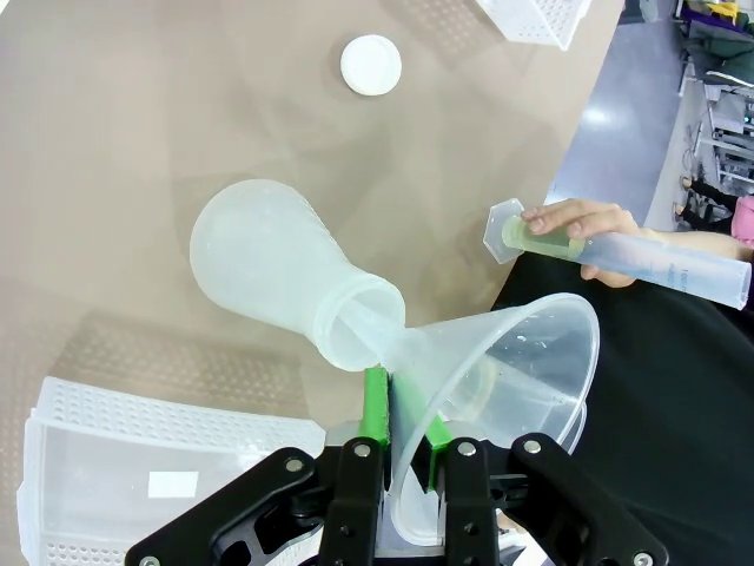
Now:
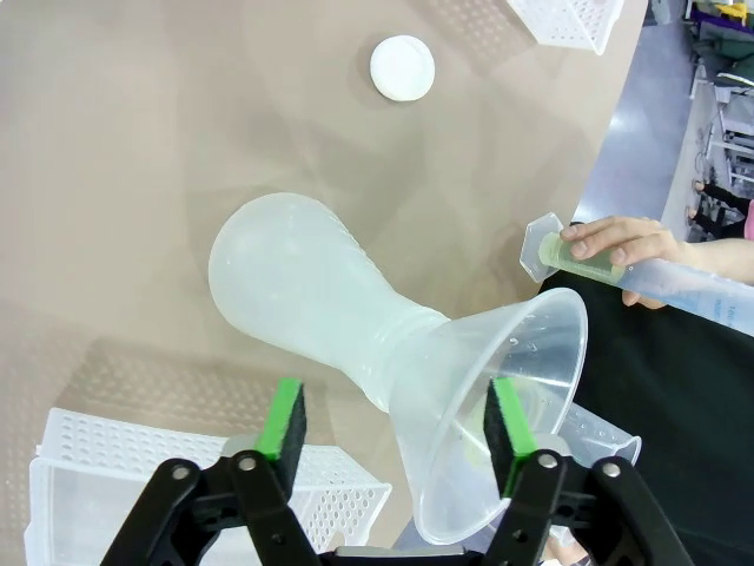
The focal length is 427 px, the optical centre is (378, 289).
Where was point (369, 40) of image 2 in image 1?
[340, 39]
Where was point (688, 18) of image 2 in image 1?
[678, 16]
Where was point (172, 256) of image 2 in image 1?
[158, 236]
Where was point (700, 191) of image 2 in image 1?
[687, 188]
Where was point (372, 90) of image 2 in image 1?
[343, 85]
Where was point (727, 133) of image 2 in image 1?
[716, 131]
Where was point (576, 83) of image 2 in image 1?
[546, 77]
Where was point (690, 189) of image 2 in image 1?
[678, 185]
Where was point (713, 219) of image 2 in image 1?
[700, 216]
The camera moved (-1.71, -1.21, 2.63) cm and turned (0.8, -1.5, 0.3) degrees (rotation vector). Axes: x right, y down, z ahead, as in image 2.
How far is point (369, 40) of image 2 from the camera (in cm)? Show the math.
In image 1: (340, 39)
Lens distortion: too large to triangulate
Depth by eye ~ 28.5 cm
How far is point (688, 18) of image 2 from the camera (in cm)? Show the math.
In image 1: (678, 16)
Lens distortion: too large to triangulate
Depth by eye ~ 233.0 cm
